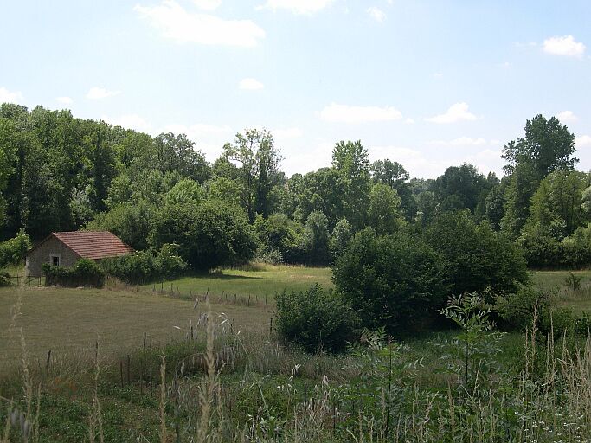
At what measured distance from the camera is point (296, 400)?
8.54 m

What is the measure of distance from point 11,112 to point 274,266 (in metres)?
45.3

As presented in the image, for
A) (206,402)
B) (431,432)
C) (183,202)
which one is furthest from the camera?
(183,202)

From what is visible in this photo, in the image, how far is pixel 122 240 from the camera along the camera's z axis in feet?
168

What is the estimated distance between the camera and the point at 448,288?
24609 mm

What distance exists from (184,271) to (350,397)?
44.0m

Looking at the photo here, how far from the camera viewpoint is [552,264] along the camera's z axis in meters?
51.7

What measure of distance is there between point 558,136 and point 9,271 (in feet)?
224

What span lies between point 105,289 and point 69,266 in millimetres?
7852

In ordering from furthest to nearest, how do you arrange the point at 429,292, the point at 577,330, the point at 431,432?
the point at 429,292 > the point at 577,330 > the point at 431,432

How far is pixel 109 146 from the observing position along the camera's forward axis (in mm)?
70062

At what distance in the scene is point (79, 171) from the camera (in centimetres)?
6881

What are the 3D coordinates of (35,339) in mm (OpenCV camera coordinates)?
(-9372, 4264, 20766)

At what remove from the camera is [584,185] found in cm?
6341

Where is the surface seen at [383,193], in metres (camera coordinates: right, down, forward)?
(11.41, -3.64, 74.38)

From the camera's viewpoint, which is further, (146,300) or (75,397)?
(146,300)

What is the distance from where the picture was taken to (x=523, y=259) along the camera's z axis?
90.2ft

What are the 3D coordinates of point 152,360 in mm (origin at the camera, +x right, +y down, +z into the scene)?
(-3543, 3446, 14273)

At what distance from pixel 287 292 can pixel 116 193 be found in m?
37.0

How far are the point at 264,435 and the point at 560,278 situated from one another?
141 ft

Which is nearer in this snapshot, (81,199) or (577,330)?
(577,330)

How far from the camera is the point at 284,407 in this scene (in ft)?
29.1

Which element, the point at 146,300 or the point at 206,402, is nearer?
the point at 206,402
